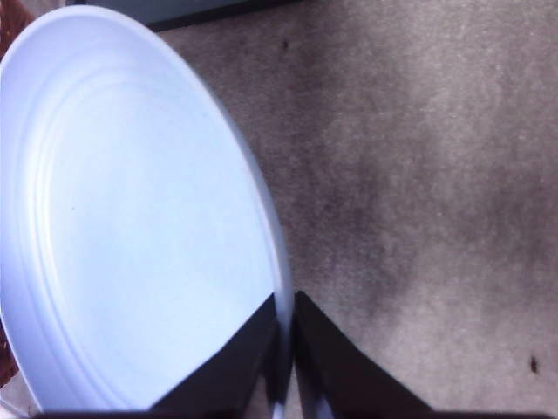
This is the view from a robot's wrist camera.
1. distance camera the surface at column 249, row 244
approximately 13.4 cm
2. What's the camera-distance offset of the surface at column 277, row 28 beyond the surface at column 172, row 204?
approximately 3.2 cm
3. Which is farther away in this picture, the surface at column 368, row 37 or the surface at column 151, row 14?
the surface at column 151, row 14
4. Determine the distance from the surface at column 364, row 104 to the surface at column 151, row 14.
approximately 14.5 cm
